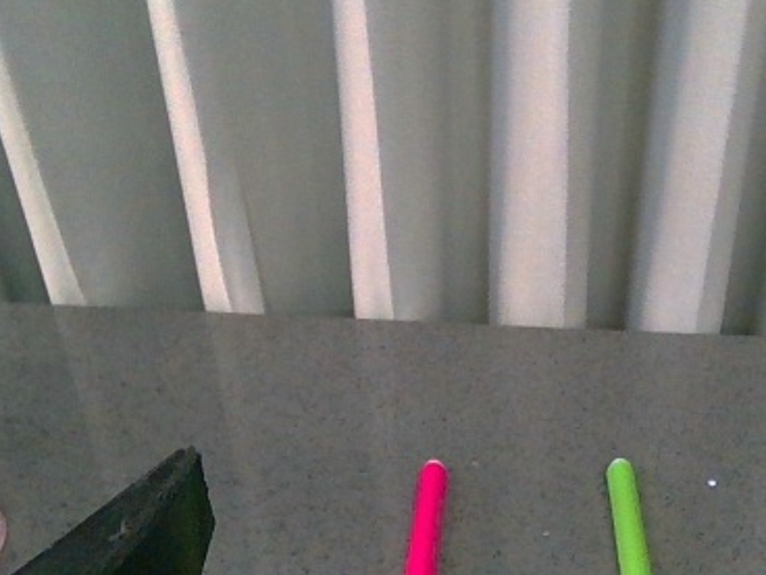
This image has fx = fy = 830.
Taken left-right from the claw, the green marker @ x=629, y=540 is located 7.7 cm to the right.
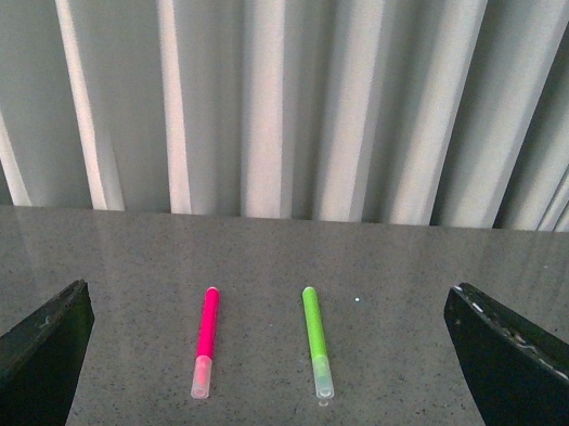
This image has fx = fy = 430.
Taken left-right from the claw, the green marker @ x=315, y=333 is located 8.1 cm to the right.
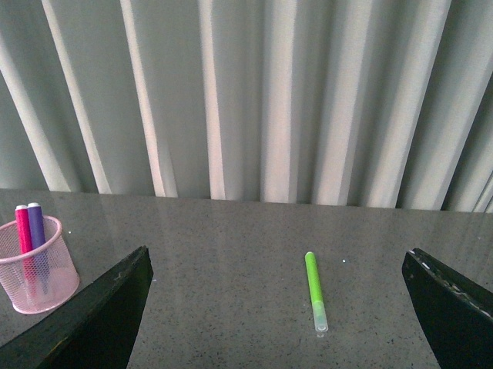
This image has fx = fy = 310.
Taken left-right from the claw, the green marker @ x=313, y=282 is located 8.6 cm to the right.
